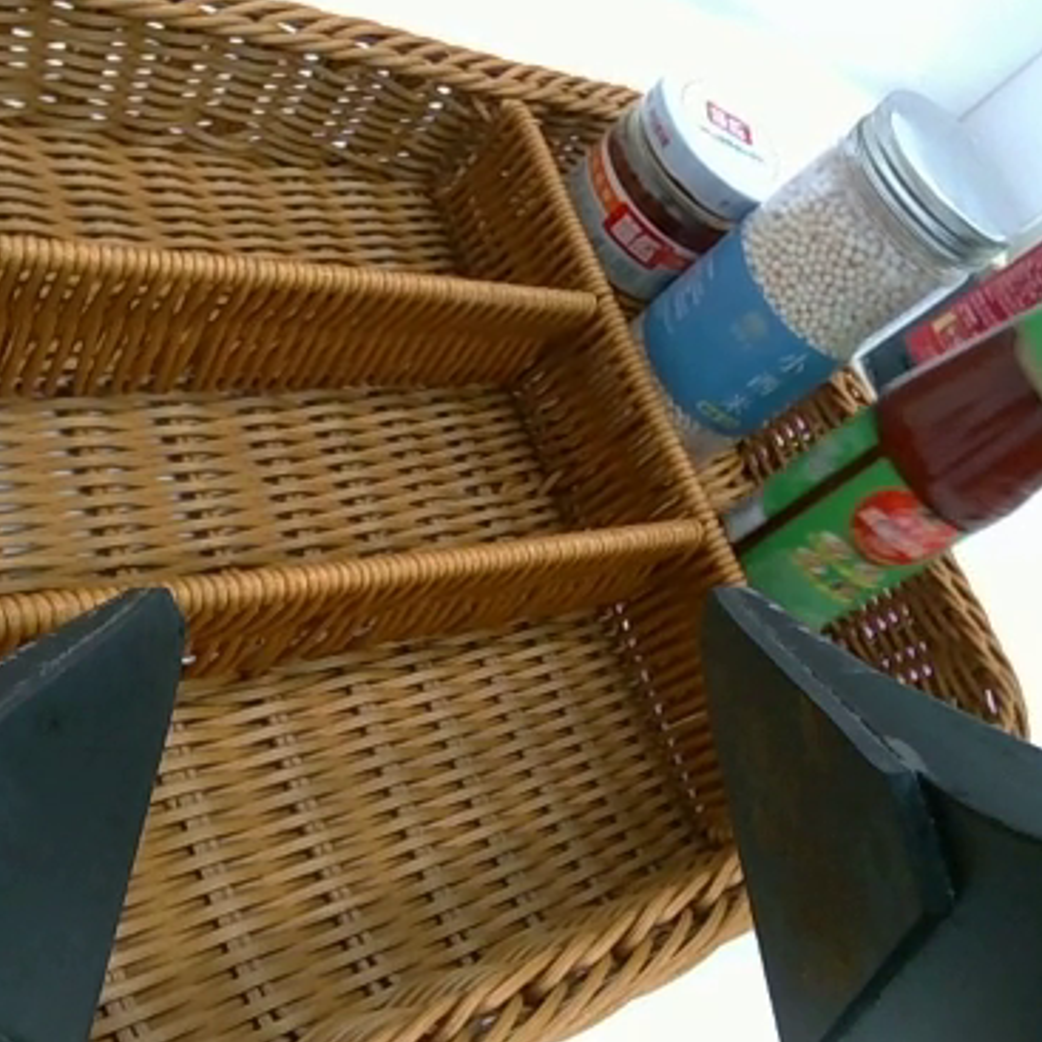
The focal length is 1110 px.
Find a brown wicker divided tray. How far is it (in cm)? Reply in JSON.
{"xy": [41, 276], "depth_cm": 24.5}
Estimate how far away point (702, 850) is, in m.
0.34
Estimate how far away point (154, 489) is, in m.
0.29
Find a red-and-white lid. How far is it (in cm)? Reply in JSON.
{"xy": [714, 149], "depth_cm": 36.5}
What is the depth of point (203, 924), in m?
0.25
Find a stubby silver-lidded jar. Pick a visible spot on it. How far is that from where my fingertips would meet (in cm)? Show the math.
Where the fingertips would meet: at (434, 613), depth ≈ 14.9 cm
Stubby silver-lidded jar: at (898, 211), depth ≈ 31.4 cm
Ahead = object depth − fingertip depth = 31.4 − 14.9 = 16.5 cm
Right of the fingertips ≈ 12.7 cm
Down from the fingertips ≈ -9.6 cm
Straight-line distance = √(ahead² + right² + down²) = √(16.5² + 12.7² + (-9.6)²) = 22.9 cm
